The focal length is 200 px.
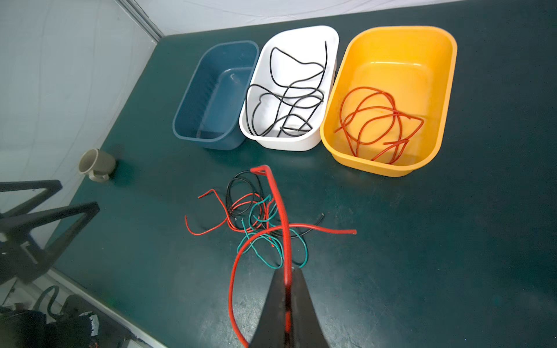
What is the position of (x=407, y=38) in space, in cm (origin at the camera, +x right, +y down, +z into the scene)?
(20.6, -21.1, 34.1)

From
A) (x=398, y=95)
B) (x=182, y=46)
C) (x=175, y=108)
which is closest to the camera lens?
(x=398, y=95)

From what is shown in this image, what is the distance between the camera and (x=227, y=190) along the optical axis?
1.314 ft

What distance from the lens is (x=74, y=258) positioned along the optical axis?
18.30 inches

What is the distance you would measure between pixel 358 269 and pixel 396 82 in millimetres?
317

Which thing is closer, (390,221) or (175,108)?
(390,221)

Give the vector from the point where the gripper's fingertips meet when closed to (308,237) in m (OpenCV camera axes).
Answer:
(0.034, 0.057, 0.230)

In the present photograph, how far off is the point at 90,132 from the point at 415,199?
2.812 feet

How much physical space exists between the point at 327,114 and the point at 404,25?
289 millimetres

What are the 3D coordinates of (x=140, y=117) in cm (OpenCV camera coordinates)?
(-44.3, -14.3, 58.5)

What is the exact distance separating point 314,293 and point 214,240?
201mm

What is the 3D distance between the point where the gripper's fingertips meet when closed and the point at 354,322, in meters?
0.245

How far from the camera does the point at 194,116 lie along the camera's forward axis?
1.540 ft

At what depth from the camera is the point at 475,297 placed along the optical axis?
24.1cm

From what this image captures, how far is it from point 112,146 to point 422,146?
77.6 cm

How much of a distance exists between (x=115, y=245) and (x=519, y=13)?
91.4 cm

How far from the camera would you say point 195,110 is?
0.471 m

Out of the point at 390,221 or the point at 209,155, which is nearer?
the point at 390,221

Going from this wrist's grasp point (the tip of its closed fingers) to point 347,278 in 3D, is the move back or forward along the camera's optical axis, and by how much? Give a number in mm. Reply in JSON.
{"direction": "forward", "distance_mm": 193}

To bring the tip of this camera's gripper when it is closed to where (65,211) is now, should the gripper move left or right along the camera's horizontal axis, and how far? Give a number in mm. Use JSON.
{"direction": "left", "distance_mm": 255}

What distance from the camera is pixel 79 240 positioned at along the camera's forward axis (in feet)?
1.575

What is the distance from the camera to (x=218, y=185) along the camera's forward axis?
1.357 feet

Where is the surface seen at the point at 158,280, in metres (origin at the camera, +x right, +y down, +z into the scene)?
(-0.252, 0.205, 0.379)

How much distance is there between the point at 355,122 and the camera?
0.365 m

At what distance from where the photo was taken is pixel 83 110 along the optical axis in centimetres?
57.1

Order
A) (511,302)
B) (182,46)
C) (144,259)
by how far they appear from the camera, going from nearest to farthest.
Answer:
(511,302), (144,259), (182,46)

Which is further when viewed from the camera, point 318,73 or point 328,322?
point 318,73
